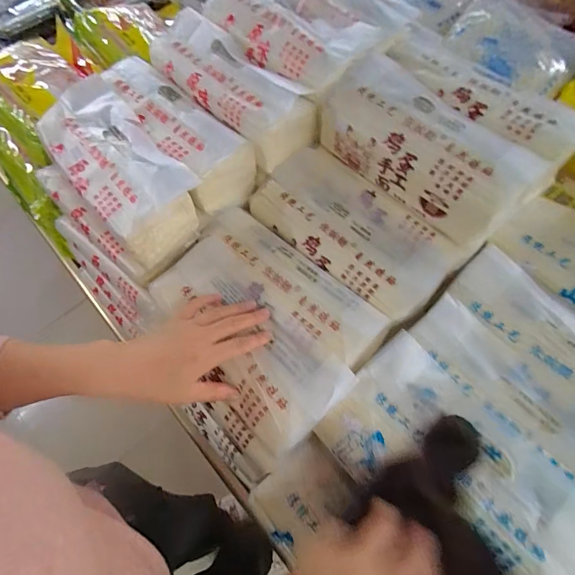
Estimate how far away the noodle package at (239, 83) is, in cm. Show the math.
Edges: (178, 14), (312, 144)
Real span ≈ 24.7 cm
Span in pixels = sqrt((312 - 178)^2 + (144 - 14)^2) = 187 px
Focal length ≈ 380 px
Depth = focal length * real span / span in pixels = 380 * 24.7 / 187 = 50.2 cm
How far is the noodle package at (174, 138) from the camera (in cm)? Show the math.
Edges: (133, 57), (242, 205)
Real span ≈ 24.6 cm
Span in pixels = sqrt((242 - 133)^2 + (205 - 57)^2) = 184 px
Depth = focal length * real span / span in pixels = 380 * 24.6 / 184 = 50.8 cm
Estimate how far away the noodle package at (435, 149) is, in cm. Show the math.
Edges: (335, 84), (515, 210)
Real span ≈ 26.0 cm
Span in pixels = sqrt((515 - 335)^2 + (210 - 84)^2) = 220 px
Depth = focal length * real span / span in pixels = 380 * 26.0 / 220 = 44.9 cm
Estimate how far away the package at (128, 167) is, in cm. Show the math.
Edges: (64, 91), (185, 249)
Real span ≈ 25.2 cm
Span in pixels = sqrt((185 - 64)^2 + (249 - 91)^2) = 199 px
Depth = focal length * real span / span in pixels = 380 * 25.2 / 199 = 48.1 cm
